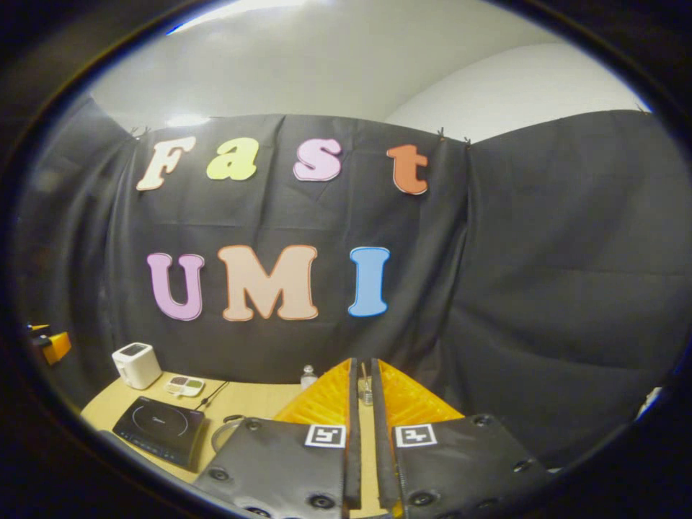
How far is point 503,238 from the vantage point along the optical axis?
718 millimetres

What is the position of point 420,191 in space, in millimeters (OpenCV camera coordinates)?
(309, -327, 902)

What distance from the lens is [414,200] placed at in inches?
35.97

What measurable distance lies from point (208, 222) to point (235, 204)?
0.130 m

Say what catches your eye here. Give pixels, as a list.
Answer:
- pot (228, 430)

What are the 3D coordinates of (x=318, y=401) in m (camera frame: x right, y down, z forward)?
(-0.014, 0.074, 0.089)

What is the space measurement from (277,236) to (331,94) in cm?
232.7

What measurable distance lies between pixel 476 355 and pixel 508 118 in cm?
143.2

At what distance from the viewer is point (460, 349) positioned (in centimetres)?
82.4

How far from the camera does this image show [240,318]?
77.6 centimetres

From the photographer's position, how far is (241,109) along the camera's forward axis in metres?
2.140

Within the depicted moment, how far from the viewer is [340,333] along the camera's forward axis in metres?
0.868

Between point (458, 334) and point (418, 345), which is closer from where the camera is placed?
point (458, 334)

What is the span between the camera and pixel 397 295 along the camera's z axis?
906 millimetres

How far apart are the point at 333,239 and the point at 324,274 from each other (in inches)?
5.94

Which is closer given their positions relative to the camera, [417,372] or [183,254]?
[183,254]

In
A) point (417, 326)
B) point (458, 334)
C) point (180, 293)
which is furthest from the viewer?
point (417, 326)

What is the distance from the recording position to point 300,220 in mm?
831
